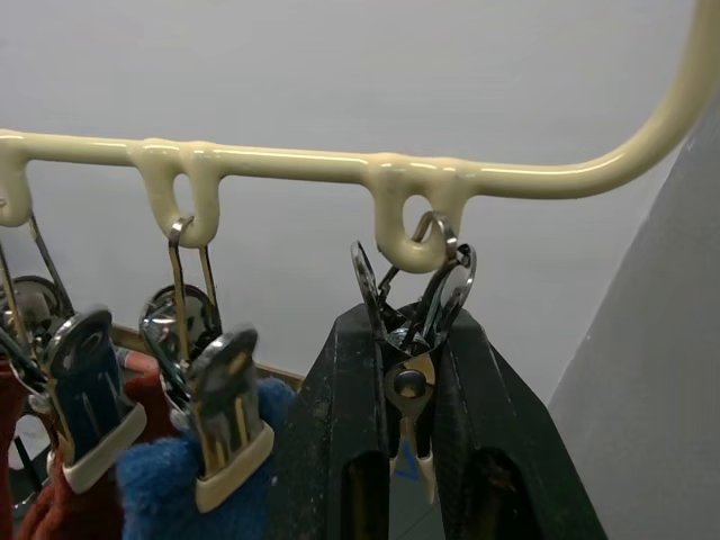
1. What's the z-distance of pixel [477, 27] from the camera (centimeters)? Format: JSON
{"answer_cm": 66.7}
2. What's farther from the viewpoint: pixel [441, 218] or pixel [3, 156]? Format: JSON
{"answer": "pixel [3, 156]"}
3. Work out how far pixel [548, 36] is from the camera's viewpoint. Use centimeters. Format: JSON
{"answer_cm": 65.1}
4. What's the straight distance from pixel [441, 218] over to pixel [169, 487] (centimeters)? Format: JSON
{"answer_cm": 8.7}
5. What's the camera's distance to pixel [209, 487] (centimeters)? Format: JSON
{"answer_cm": 10.6}
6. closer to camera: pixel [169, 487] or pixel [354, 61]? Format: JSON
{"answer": "pixel [169, 487]"}
